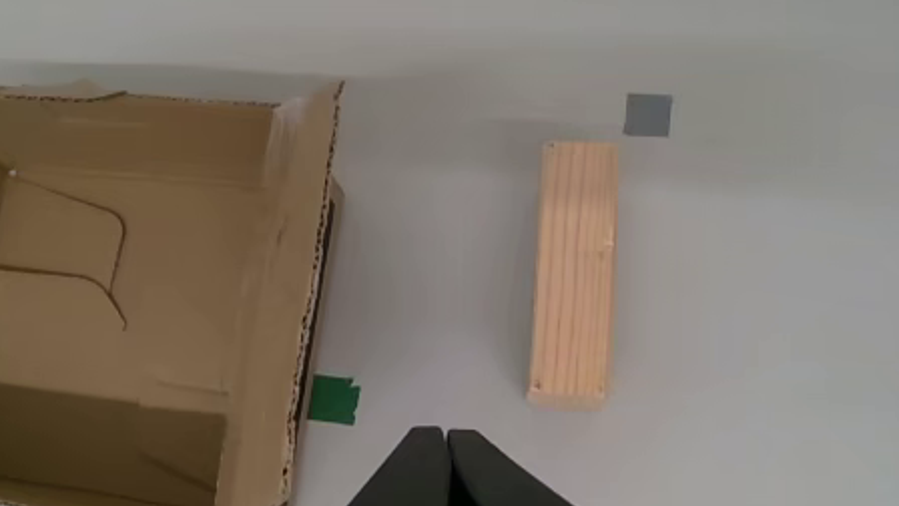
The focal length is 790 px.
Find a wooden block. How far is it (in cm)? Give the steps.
Position in the image: (582, 169)
Endpoints: (567, 408), (583, 144)
Size in the image = sqrt((583 - 567)^2 + (408 - 144)^2) = 264 px
Real size ≈ 12.8 cm
Depth = focal length * real size / size in the image = 790 * 12.8 / 264 = 38.3 cm
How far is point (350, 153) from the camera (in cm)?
47.2
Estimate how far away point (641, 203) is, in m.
0.433
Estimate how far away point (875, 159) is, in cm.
41.6
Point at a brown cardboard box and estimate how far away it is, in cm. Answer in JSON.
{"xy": [21, 296], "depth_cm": 48.0}
